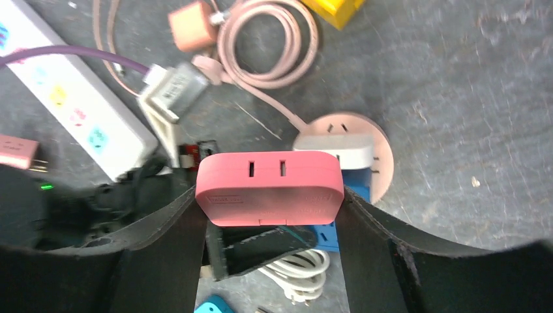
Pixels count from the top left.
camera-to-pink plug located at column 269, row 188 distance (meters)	0.114
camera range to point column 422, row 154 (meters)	0.282
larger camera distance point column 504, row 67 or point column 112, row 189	point column 504, row 67
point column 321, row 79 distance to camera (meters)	0.299
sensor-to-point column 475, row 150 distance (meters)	0.267
